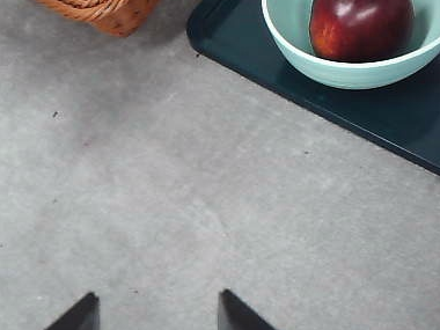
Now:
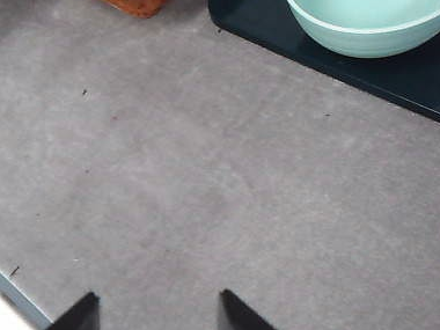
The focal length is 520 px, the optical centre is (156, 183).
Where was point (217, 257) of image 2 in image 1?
[187, 301]
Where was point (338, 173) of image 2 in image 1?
[315, 215]
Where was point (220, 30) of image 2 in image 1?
[198, 55]
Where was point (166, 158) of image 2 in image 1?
[137, 190]
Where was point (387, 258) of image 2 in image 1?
[363, 311]
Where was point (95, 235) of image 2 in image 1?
[61, 271]
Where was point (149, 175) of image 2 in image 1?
[120, 208]
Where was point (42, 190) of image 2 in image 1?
[7, 219]
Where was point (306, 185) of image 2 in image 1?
[282, 227]
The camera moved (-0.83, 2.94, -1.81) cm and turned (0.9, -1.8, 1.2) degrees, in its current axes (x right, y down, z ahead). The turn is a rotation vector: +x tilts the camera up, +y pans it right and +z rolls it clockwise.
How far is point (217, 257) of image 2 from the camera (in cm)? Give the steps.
Same point in image 1: (187, 301)
Lens distortion: small
Corrected for the turn = (187, 301) rotated by (-0.9, 1.8, -1.2) degrees = (206, 309)
Shift in y = 309 - 257 = 52 px
Pixels from centre = 309 - 183 = 126 px
Depth = (focal length * move down - pixels from centre * move ahead) / shift = (520 * 2.94 - 126 * (-1.81)) / 52 = (1528.8 - (-228.06)) / 52 = 1756.86 / 52 = 33.8 cm
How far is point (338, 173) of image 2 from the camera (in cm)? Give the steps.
Same point in image 1: (315, 215)
Lens distortion: small
Corrected for the turn = (315, 215) rotated by (-0.9, 1.8, -1.2) degrees = (334, 220)
Shift in y = 220 - 173 = 47 px
Pixels from centre = 220 - 183 = 37 px
Depth = (focal length * move down - pixels from centre * move ahead) / shift = (520 * 2.94 - 37 * (-1.81)) / 47 = (1528.8 - (-66.97)) / 47 = 1595.77 / 47 = 34.0 cm
